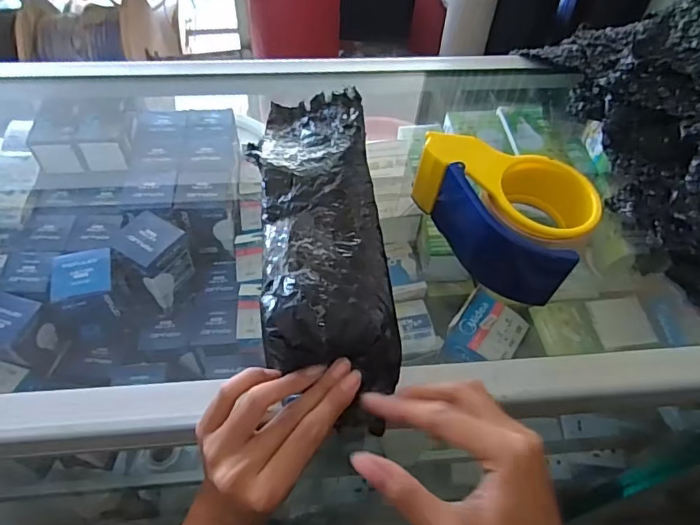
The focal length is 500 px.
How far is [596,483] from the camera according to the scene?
774 millimetres

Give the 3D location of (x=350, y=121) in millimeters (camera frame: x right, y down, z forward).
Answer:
(1, -112, 399)

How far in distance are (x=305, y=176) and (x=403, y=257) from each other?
222mm

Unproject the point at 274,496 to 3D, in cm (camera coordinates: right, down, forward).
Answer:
(-3.9, 12.1, 26.2)

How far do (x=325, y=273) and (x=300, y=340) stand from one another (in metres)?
0.046

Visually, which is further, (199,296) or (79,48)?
(79,48)

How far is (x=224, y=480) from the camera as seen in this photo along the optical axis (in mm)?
266

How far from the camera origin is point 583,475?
785 mm

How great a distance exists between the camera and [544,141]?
58.0 cm

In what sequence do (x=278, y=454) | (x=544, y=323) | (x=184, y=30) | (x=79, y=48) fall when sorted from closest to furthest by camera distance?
(x=278, y=454)
(x=544, y=323)
(x=79, y=48)
(x=184, y=30)

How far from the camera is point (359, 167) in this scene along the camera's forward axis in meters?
0.372

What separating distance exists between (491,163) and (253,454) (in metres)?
0.259

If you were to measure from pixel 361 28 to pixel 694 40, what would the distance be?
131.4 cm

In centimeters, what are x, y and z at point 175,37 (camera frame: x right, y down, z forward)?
(-64.1, -82.8, 185.7)

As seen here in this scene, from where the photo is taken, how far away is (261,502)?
26.0 cm

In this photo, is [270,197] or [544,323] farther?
[544,323]

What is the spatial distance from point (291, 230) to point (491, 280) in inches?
6.46

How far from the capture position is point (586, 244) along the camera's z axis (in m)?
0.576

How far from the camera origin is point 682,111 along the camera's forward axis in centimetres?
44.7

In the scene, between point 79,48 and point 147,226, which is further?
point 79,48

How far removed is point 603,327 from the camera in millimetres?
520

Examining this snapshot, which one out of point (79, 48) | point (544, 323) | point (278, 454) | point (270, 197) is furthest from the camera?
point (79, 48)

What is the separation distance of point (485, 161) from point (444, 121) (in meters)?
0.274
